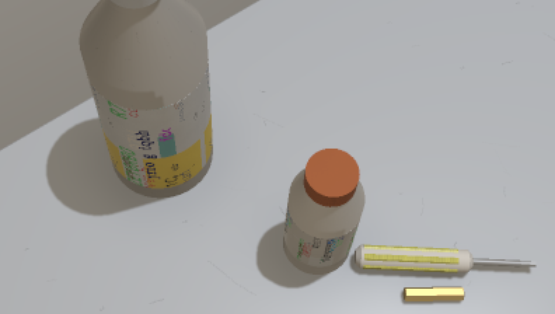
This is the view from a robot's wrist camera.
Prompt: Estimate the distance from the camera to the screwdriver at (425, 260). In inches, please. Digits only.
Response: 21.1

Prompt: Distance of pixel (41, 244) from camera < 10 inches?
Response: no

Prompt: Distance of the bottle at (323, 212) from the lens (inches)? Digits only.
Response: 18.6

Prompt: Can you tell how far pixel (128, 51) is from the camera (inches)? Digits only.
Response: 17.2

Prompt: Can you estimate how far the bottle at (323, 212) is from the screwdriver at (425, 260) (inches)? Digits only.
Response: 3.9

Prompt: Tell me the distance from the camera to pixel (296, 282). In inches, please. Digits only.
Response: 21.3

